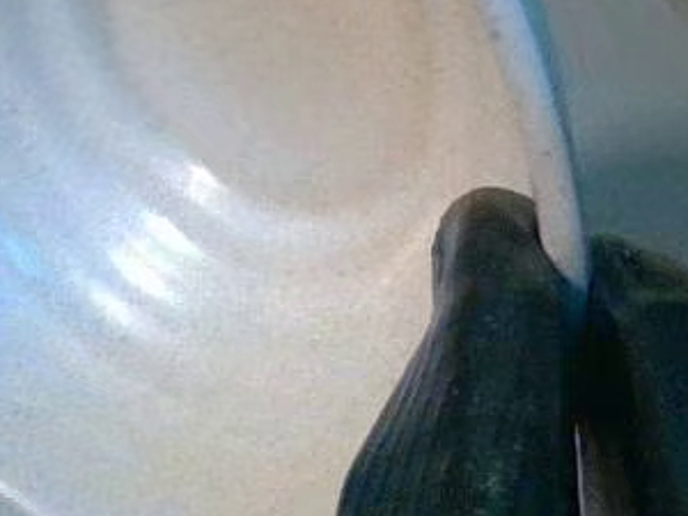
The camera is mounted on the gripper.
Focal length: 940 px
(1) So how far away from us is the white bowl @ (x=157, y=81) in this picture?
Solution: 0.168 m
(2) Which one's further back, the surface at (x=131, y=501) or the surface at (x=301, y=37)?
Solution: the surface at (x=131, y=501)
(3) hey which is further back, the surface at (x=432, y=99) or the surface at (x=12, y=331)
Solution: the surface at (x=12, y=331)
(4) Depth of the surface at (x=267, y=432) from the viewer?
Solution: 0.166 m
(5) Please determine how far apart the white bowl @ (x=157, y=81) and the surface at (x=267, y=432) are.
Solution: 0.063 m
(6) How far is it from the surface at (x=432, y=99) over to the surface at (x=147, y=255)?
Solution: 0.073 m
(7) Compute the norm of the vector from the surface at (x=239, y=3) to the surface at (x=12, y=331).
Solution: 0.080 m
